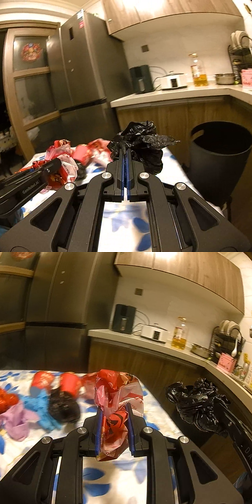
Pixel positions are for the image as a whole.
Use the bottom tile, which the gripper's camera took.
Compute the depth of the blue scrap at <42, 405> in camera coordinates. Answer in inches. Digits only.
8.6
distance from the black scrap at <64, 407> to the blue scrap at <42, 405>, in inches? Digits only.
2.3
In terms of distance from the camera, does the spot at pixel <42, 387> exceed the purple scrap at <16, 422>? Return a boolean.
true
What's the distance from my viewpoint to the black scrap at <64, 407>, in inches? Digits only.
8.9
